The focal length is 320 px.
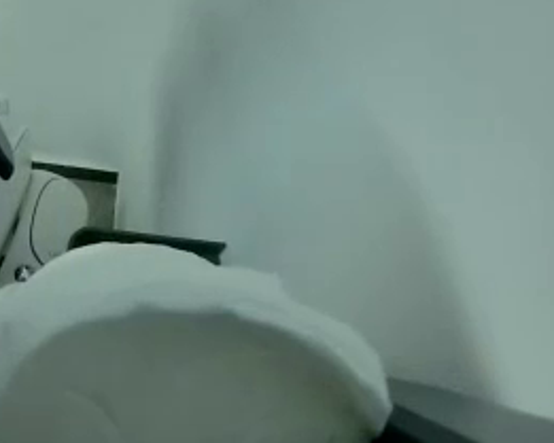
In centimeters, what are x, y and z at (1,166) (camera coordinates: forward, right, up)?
(24.2, -27.5, 5.9)

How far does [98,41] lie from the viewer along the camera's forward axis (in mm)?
863

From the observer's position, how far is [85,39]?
0.843 meters

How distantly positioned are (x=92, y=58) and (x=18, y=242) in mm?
712

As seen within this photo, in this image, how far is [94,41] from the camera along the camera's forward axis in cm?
85.8

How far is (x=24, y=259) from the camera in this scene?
1.859 ft

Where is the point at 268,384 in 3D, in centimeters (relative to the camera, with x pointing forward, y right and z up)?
(7.3, 0.0, -3.8)

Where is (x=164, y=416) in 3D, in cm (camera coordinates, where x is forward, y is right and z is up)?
(6.4, -2.3, -4.5)

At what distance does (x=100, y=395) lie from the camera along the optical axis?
0.058 meters

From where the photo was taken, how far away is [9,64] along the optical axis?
0.798m

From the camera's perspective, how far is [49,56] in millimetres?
837

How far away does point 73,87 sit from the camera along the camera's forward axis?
37.67 inches

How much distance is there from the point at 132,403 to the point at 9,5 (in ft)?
4.031

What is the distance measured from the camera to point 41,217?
62.2cm

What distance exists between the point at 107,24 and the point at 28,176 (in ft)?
1.905
